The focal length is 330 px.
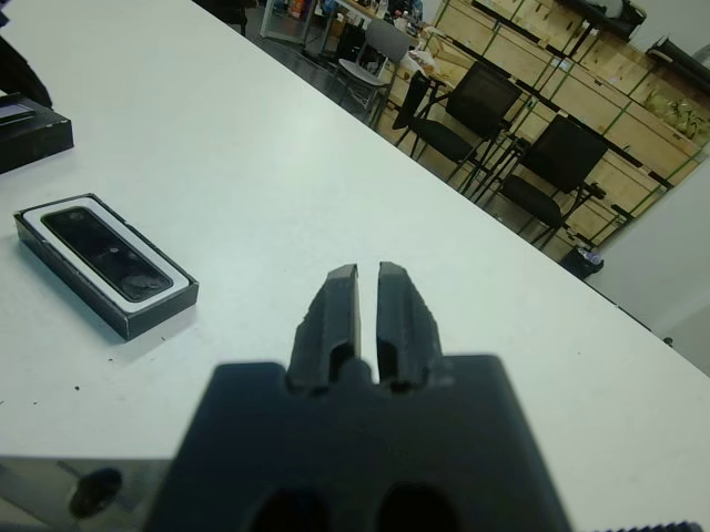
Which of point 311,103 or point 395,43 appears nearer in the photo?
point 311,103

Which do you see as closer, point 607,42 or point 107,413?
point 107,413

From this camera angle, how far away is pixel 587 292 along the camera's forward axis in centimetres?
56.3

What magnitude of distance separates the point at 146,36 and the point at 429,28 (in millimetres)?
2742

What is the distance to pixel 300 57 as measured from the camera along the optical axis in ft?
10.91

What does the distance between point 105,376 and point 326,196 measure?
295 millimetres

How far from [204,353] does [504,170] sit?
8.143ft

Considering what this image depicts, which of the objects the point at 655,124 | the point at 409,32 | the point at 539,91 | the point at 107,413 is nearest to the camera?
the point at 107,413

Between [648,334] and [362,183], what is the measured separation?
54.5 cm

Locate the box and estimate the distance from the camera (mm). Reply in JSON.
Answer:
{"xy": [105, 268], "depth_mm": 198}

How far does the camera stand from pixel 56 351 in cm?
17.5

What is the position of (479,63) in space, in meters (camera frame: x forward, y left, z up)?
(2.222, -0.769, 1.499)

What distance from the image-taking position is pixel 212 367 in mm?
208

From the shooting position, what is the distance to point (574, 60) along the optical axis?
81.99 inches

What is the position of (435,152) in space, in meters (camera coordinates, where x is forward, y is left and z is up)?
(2.512, -0.527, 1.009)

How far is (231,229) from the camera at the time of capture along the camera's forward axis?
29.9cm

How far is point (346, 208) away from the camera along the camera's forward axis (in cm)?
40.9

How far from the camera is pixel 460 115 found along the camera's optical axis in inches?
88.52
